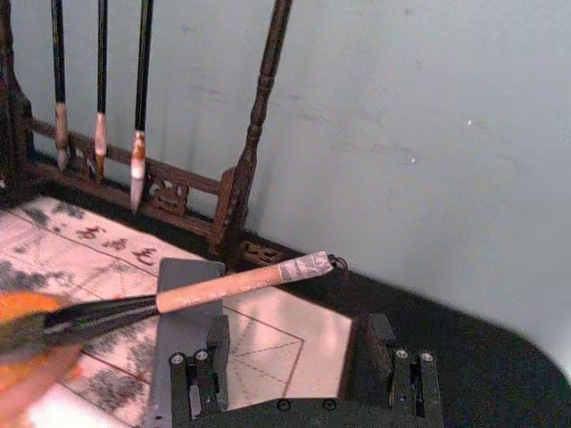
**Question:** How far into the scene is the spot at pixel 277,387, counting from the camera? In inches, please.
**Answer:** 10.8 inches

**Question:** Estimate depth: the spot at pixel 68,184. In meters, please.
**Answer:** 0.361 meters

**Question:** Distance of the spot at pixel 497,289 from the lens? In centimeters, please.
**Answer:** 40.7 centimeters

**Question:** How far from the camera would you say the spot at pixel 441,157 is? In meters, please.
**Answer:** 0.367 meters

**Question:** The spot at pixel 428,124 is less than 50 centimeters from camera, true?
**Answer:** yes

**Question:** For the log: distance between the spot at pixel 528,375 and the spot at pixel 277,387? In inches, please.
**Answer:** 10.3 inches

